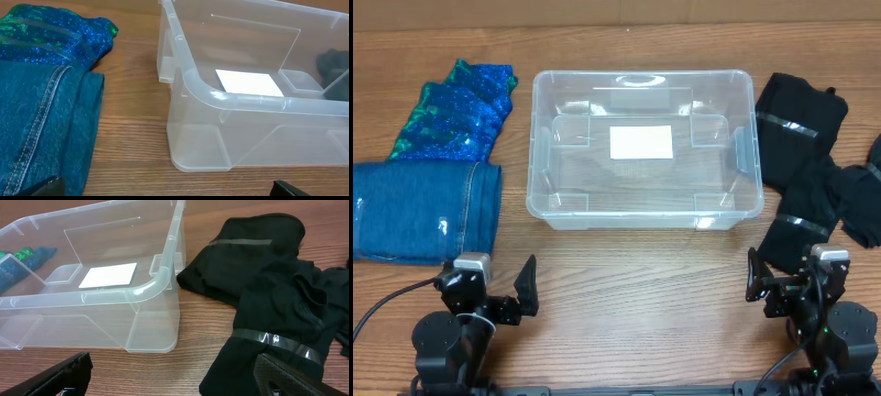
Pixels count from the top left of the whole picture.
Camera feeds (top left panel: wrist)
Operator: Up or down, and how much, to bring the fingers in line with the container seen at (231, 99) in the wrist camera picture (millimeters)?
Robot: up 14
Operator: how much further does the gripper need to advance to be level with the container seen at (231, 99)
(in millimeters) Digits only.
Robot: 72
